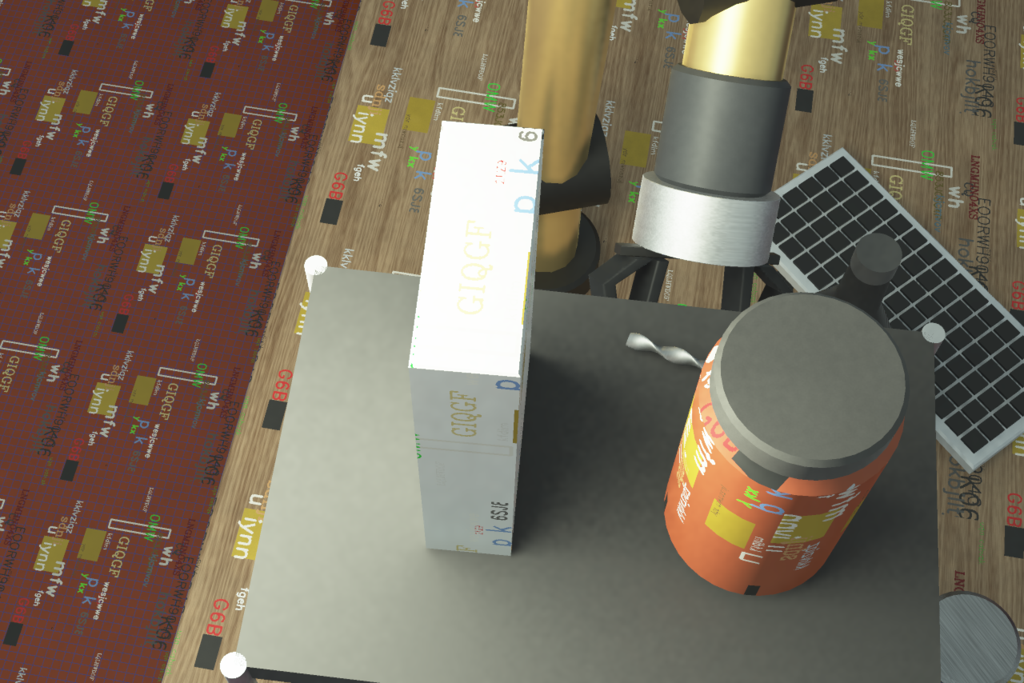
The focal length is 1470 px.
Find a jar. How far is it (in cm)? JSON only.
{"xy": [784, 441], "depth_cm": 48.6}
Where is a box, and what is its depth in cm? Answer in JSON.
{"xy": [475, 333], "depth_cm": 46.4}
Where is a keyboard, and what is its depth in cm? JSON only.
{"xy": [911, 300], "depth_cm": 126.8}
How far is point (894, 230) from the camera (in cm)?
130.2
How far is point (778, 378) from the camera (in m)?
0.497
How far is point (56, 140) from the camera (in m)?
2.287
